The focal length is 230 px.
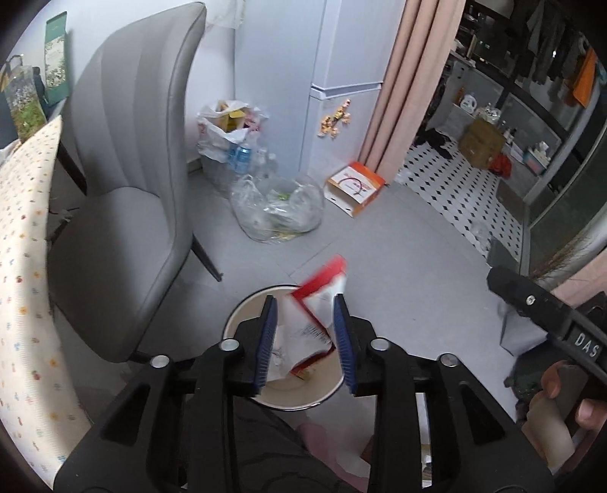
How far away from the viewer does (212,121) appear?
873mm

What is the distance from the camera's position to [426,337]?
83.1 cm

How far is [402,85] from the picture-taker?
791 millimetres

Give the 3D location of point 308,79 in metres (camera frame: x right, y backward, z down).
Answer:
(0.017, -0.647, -0.553)

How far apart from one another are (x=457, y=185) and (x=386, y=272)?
44.11 inches

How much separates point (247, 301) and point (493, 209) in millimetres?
1966

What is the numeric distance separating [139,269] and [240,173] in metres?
0.587

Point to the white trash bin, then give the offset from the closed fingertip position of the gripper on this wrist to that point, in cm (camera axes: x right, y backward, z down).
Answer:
[243,311], offset (-11.5, -29.5, 9.7)

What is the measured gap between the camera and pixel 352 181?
1.118 m

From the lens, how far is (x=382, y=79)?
2.720ft

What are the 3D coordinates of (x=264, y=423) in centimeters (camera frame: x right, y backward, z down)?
(-5.5, -25.9, 26.1)

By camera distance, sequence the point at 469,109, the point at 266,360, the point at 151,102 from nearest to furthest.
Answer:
the point at 266,360 < the point at 151,102 < the point at 469,109

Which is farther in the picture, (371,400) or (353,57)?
(371,400)

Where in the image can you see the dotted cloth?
(23, 266)

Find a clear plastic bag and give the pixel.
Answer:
(277, 212)

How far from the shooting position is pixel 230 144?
82.8 cm

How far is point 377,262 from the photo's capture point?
1.007m

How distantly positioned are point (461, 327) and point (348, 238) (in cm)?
70.9

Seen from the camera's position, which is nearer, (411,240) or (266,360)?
(266,360)

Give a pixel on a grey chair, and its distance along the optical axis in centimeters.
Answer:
(125, 182), 50.7 centimeters

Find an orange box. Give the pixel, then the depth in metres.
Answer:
(357,188), 1.097 metres

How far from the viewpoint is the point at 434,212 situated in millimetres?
1252
